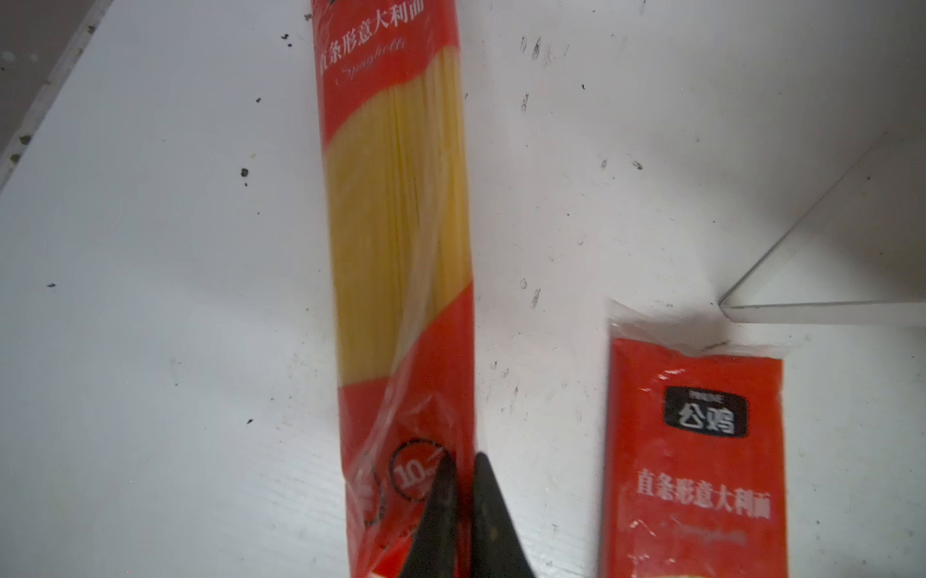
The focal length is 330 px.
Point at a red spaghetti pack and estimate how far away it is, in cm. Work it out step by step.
Pixel: (692, 518)
Endpoints: (606, 452), (783, 452)
Size in pixels = 783 - 606 = 177 px
Actual size ≈ 10.1 cm
Depth = focal length × actual size / size in pixels = 330 × 10.1 / 177 = 18.8 cm
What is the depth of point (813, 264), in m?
0.222
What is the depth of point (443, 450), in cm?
10.2
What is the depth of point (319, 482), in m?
0.173
